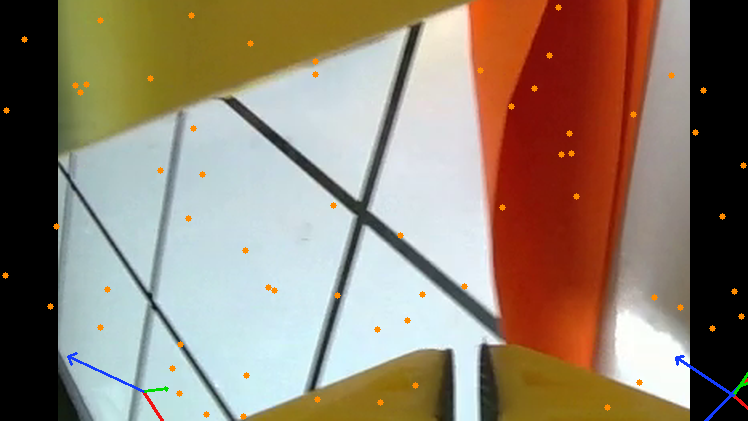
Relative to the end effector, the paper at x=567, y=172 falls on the right.
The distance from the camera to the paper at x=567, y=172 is 11.6cm.
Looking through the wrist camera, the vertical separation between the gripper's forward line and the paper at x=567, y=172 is 1.6cm up.
